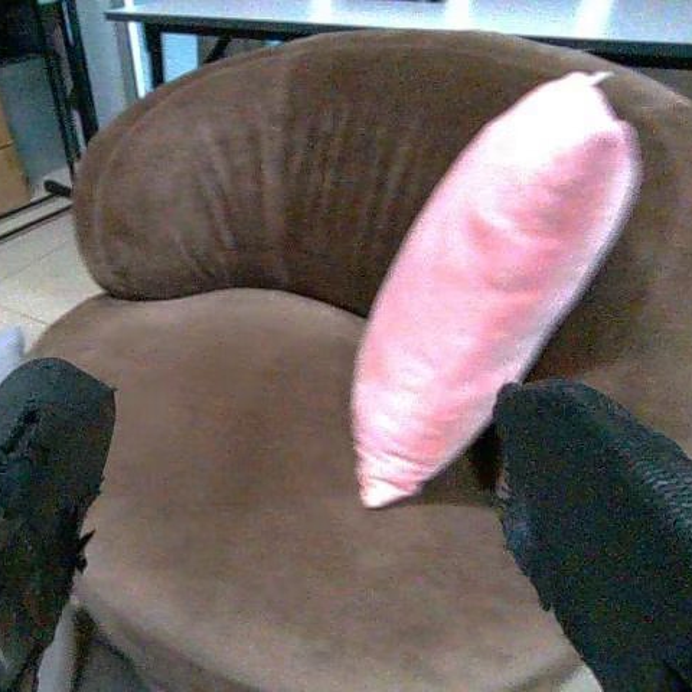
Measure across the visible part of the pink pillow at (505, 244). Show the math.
Real size ≈ 36.5 cm
Endpoints: (357, 456), (606, 101)
Apparent size = √((606 - 357)² + (456 - 101)²) = 434 px
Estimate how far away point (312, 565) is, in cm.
52.0
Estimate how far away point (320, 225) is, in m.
0.85
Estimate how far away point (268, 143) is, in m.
0.85
